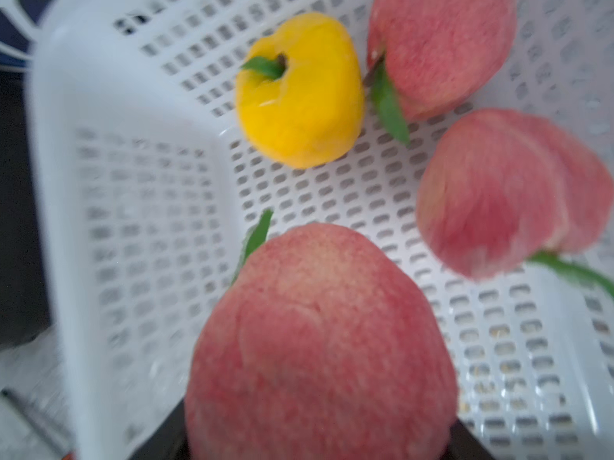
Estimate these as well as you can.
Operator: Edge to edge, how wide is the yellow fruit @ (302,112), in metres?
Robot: 0.070
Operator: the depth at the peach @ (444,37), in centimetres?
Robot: 11.6
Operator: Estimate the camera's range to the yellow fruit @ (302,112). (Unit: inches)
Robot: 5.4
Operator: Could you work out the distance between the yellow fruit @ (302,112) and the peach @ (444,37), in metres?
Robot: 0.071
